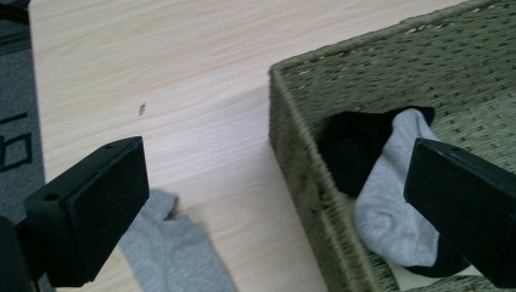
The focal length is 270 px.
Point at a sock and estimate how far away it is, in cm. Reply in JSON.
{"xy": [174, 262], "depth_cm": 24.3}
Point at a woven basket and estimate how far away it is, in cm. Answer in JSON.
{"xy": [436, 62], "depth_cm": 24.8}
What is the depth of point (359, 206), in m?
0.21
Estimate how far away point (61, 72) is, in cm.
31.1
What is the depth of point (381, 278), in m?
0.23
